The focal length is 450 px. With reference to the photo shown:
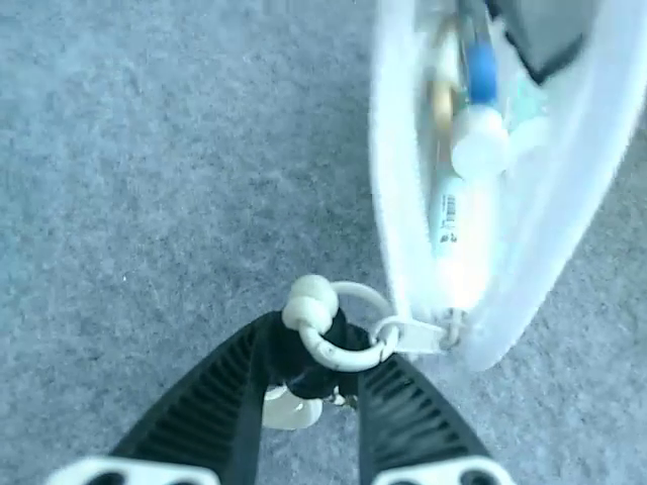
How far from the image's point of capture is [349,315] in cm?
21.3

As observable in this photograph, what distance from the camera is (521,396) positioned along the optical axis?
21.7 centimetres

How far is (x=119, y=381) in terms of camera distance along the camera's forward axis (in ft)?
0.616

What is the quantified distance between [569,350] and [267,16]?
266 mm

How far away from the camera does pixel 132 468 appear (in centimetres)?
7.3

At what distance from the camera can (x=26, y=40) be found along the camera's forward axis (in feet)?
0.827

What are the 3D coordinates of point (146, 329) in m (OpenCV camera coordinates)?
(-0.082, 0.038, 0.198)

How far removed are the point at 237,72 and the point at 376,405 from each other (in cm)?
23.1

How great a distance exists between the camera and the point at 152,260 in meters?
0.212

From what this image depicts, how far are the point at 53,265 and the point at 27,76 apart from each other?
0.113 meters

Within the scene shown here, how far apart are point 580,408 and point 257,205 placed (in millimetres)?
187

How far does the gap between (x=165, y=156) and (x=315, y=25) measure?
138mm

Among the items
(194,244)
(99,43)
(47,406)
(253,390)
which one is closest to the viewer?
(253,390)

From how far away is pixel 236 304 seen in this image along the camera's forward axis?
0.689 feet

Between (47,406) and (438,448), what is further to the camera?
(47,406)

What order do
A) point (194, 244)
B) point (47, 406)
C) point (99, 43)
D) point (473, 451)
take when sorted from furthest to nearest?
point (99, 43) > point (194, 244) > point (47, 406) > point (473, 451)

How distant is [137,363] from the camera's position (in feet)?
0.630

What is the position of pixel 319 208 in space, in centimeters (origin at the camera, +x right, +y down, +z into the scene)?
(-0.8, -1.8, 24.0)

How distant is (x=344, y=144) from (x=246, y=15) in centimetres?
11.2

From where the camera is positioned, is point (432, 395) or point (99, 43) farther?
point (99, 43)

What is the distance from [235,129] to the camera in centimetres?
25.1

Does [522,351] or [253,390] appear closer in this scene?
[253,390]

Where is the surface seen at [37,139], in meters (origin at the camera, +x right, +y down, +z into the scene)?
(-0.148, -0.051, 0.227)
